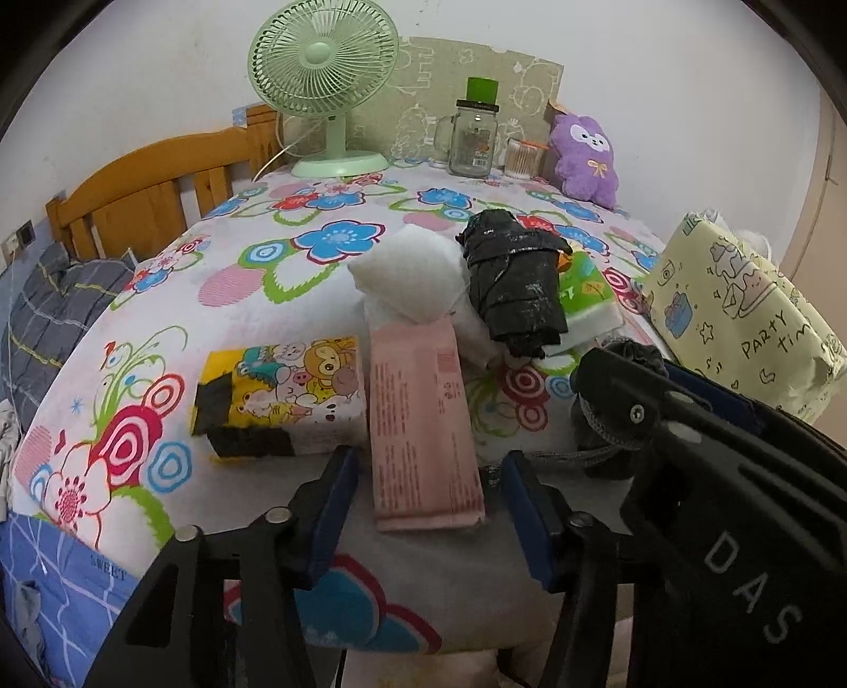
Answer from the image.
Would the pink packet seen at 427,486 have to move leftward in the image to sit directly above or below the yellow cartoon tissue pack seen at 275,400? yes
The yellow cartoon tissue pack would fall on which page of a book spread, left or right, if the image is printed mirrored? right
